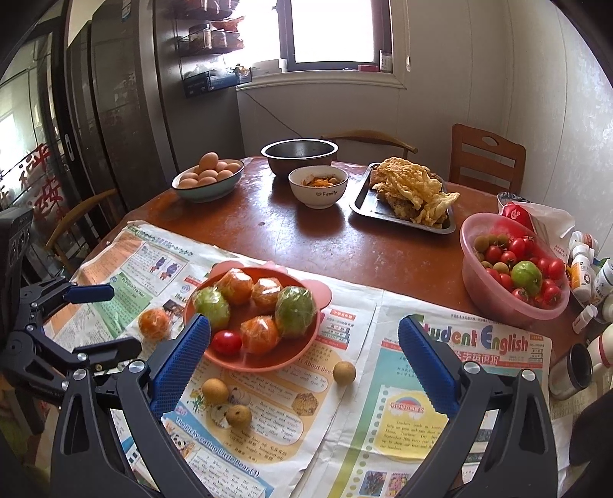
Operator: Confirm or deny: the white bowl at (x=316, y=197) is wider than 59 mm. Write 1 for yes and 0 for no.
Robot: 1
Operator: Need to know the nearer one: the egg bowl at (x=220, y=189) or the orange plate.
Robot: Closer: the orange plate
